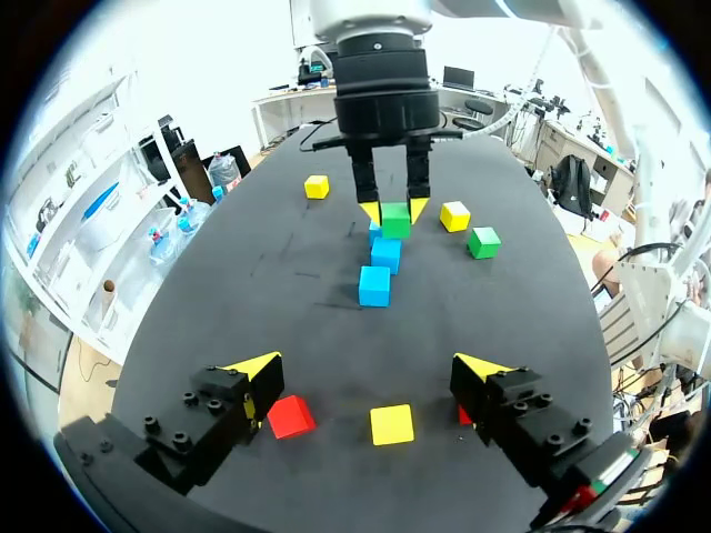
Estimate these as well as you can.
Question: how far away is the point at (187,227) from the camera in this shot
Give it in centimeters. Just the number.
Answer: 90.4

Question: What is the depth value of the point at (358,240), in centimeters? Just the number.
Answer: 31.0

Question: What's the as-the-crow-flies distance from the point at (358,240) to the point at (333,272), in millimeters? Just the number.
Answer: 61

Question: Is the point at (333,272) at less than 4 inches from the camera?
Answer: no

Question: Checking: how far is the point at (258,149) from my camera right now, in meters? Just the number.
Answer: 2.472

